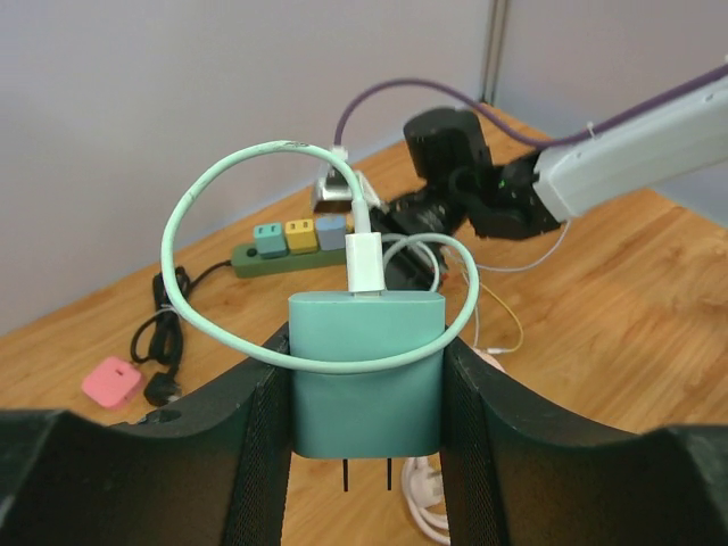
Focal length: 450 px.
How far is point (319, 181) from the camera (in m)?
0.44
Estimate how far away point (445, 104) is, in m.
0.93
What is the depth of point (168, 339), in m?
0.58
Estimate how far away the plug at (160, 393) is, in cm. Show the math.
Real size ≈ 3.6 cm
Endpoints: (153, 404), (172, 378)
Apparent size = √((172 - 153)² + (404 - 378)²) = 32 px
Distance = focal length × real size / apparent size = 450 × 3.6 / 32 = 50.6 cm
